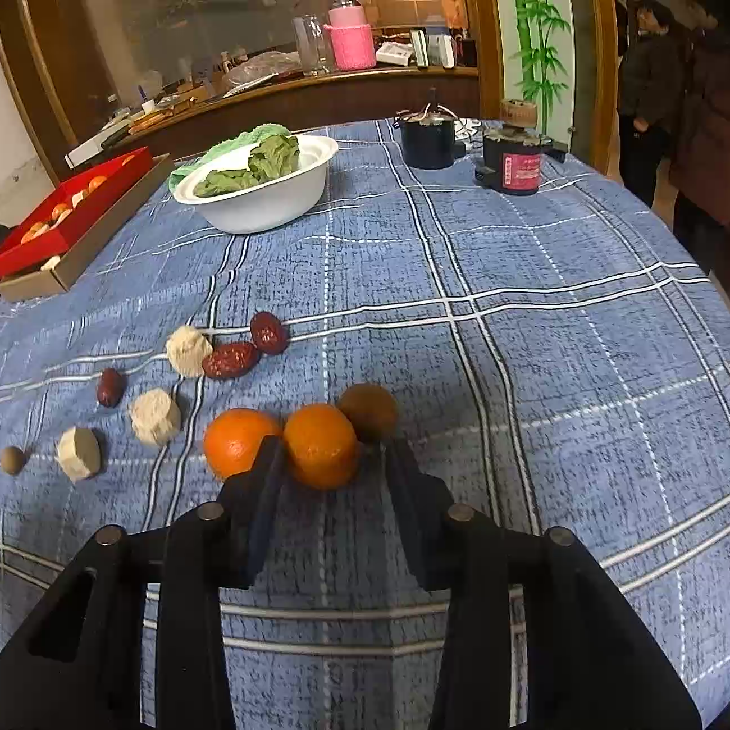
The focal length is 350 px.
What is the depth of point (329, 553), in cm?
12.0
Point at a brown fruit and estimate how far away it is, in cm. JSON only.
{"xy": [267, 333], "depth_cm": 18.2}
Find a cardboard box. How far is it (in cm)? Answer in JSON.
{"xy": [58, 279], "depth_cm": 30.0}
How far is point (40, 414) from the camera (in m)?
0.197
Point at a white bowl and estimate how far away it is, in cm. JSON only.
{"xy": [258, 209], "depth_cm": 24.7}
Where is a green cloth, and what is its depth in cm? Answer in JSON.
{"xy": [248, 138], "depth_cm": 41.2}
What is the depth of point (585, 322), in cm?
16.1
